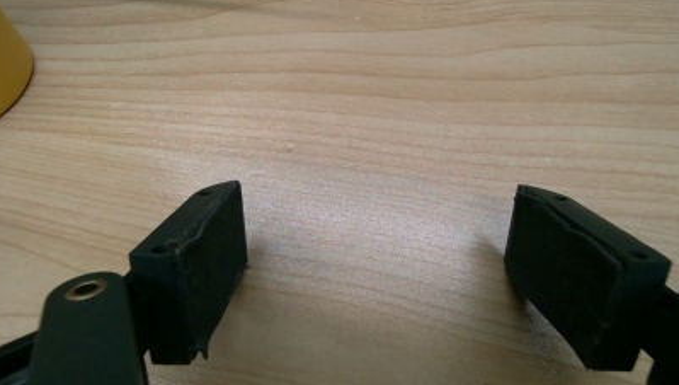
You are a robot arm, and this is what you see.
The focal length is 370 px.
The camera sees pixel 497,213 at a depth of 10.9 centimeters.
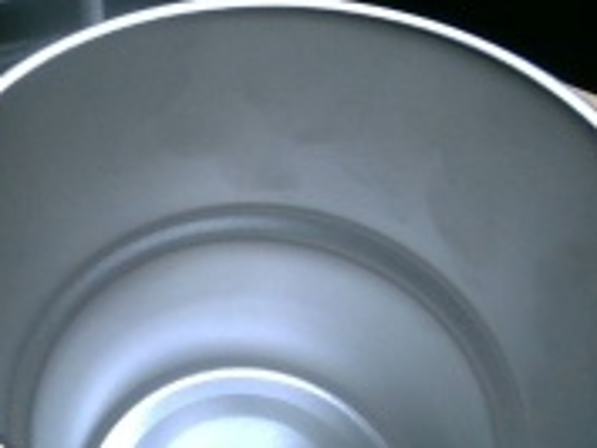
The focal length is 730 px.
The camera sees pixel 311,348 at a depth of 12.1 centimeters.
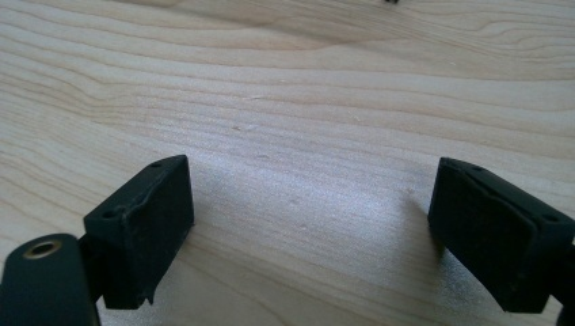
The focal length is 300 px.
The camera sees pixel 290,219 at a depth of 10.0 centimeters.
